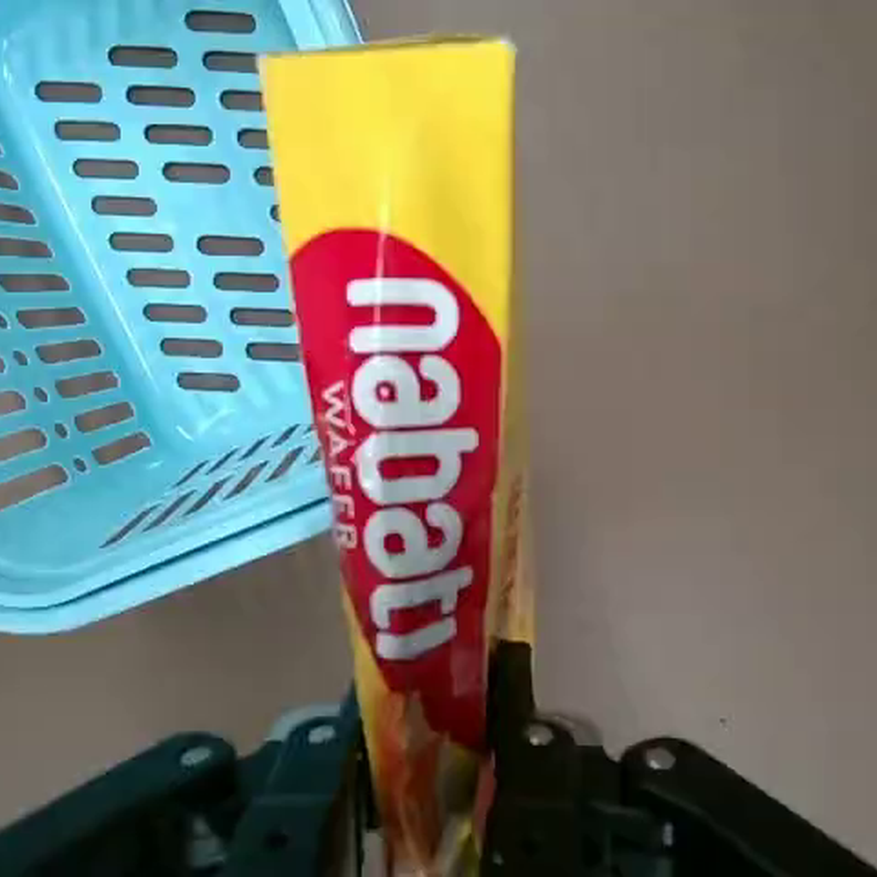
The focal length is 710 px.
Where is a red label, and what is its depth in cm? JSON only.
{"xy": [402, 357], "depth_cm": 8.4}
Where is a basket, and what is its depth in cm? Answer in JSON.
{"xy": [110, 448], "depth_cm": 37.4}
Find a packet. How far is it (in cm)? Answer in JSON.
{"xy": [395, 132], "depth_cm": 7.6}
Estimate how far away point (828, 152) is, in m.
0.402
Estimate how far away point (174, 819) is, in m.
0.096
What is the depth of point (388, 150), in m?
0.077
